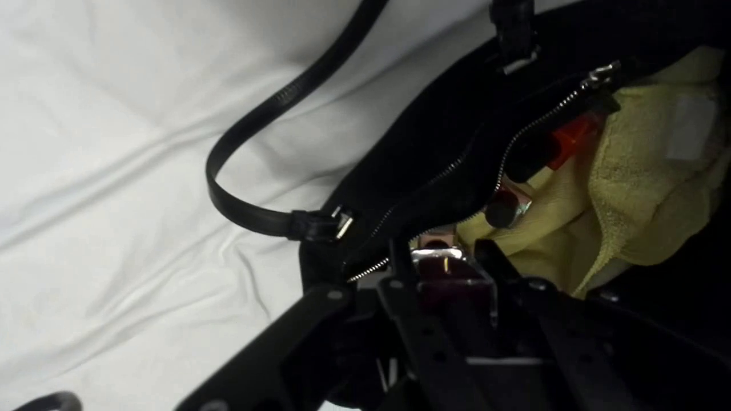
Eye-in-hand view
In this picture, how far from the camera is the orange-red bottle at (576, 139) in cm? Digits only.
25.3
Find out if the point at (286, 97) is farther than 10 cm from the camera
yes
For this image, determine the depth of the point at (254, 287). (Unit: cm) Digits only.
38.7
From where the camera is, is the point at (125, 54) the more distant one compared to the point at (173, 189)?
no
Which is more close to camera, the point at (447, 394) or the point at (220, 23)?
point at (447, 394)
